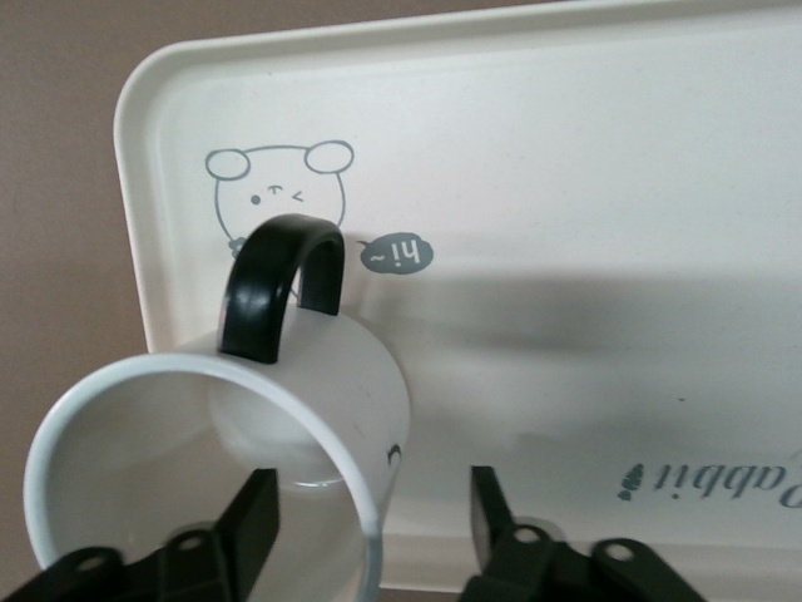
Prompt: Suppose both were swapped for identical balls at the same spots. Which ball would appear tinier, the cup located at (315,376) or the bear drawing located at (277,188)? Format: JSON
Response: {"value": "the bear drawing"}

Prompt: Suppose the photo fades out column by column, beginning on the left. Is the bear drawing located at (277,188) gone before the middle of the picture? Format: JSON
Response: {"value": "yes"}

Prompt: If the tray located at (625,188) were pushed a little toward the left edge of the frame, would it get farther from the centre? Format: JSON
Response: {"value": "no"}

